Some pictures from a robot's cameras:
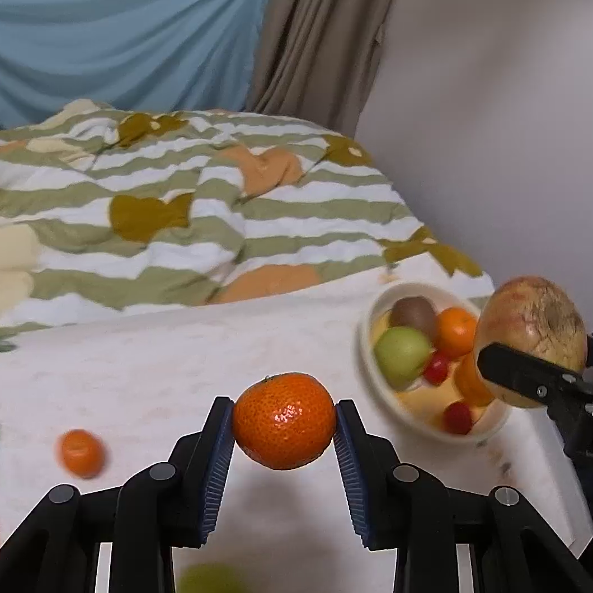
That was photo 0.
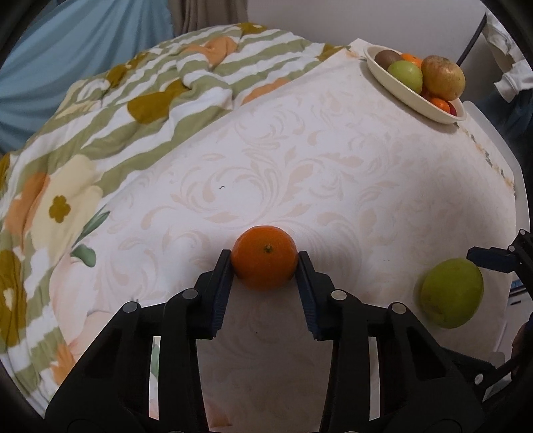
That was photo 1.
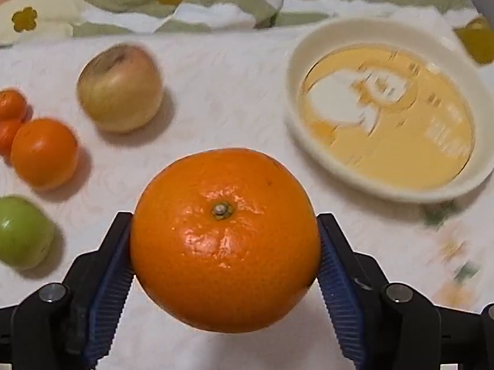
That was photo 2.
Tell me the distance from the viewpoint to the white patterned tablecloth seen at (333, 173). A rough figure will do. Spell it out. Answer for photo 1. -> Sixteen centimetres.
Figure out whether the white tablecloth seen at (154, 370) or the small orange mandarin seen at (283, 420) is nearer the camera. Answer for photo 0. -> The small orange mandarin.
